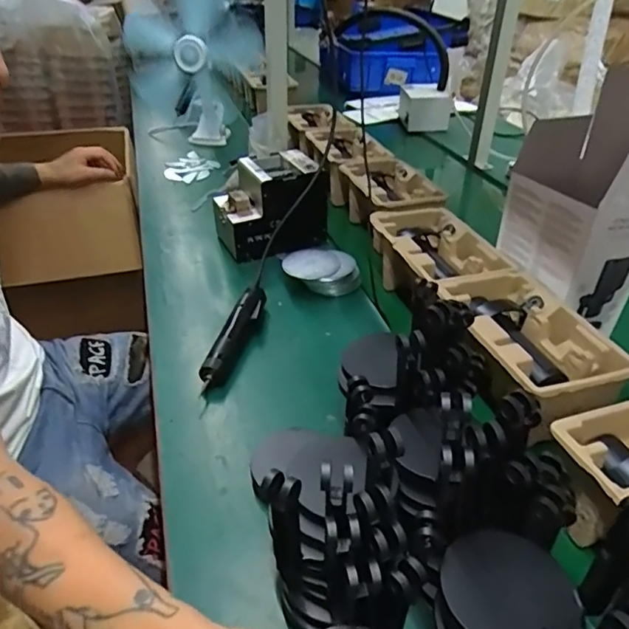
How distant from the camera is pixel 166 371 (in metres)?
0.730

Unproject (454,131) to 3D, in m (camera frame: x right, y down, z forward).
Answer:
(0.420, -0.551, 1.608)

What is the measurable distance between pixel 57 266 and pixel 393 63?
4.511 ft

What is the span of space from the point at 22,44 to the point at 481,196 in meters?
1.826

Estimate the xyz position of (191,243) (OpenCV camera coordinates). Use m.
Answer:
(-0.231, -0.132, 1.005)

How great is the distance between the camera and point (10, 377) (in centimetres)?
78.1

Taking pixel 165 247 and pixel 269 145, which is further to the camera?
pixel 269 145

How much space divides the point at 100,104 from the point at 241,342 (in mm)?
1852

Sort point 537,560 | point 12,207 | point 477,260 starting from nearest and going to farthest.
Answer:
point 537,560 < point 477,260 < point 12,207

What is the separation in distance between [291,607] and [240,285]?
1.805ft

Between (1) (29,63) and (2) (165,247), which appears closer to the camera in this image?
(2) (165,247)

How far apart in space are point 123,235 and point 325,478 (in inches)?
38.40

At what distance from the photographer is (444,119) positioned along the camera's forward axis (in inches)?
62.17

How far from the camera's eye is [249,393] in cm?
70.9

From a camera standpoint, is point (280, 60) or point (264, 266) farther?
point (280, 60)

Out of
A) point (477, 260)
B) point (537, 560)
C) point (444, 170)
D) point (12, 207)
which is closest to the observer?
point (537, 560)

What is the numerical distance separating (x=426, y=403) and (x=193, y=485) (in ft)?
0.864

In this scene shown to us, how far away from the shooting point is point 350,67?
6.565 ft

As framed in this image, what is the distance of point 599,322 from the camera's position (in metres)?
0.753

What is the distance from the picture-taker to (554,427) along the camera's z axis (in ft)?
1.701

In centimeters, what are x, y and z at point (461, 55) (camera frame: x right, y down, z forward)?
(68.9, -122.0, 251.7)

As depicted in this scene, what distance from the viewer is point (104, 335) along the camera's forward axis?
40.16 inches

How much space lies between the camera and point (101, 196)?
115.9cm
